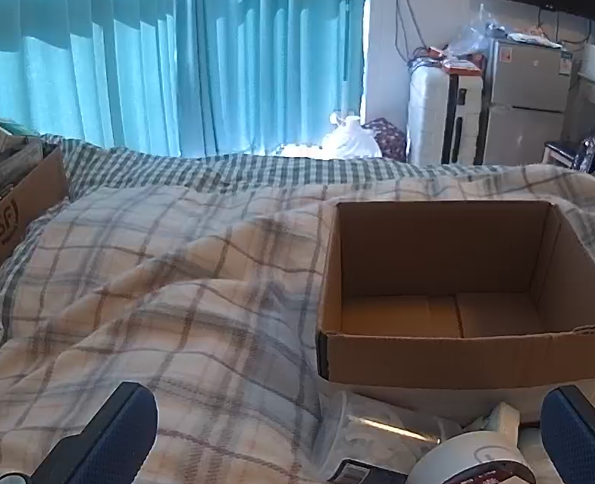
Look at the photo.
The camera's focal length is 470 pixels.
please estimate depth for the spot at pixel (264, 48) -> About 89.1 in
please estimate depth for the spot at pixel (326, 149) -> About 72.1 in
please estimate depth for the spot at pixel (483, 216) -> About 16.7 in
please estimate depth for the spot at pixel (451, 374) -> About 11.2 in
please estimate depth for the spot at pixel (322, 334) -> About 11.3 in
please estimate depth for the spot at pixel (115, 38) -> About 57.0 in
